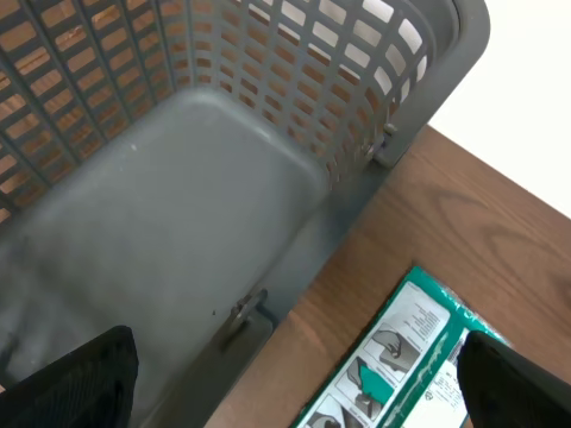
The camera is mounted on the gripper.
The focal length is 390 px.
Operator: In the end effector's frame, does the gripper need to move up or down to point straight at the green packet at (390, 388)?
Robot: Move the gripper down.
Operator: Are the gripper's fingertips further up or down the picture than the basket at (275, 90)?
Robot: The gripper's fingertips are further down in the picture.
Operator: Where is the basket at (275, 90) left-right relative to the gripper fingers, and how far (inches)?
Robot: Looks like 1.0 inches left.
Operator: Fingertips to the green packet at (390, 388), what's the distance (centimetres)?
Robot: About 34.3 centimetres.
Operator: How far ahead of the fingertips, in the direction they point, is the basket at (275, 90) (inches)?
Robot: 13.8 inches forward.
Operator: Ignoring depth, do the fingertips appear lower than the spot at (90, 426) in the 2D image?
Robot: No.
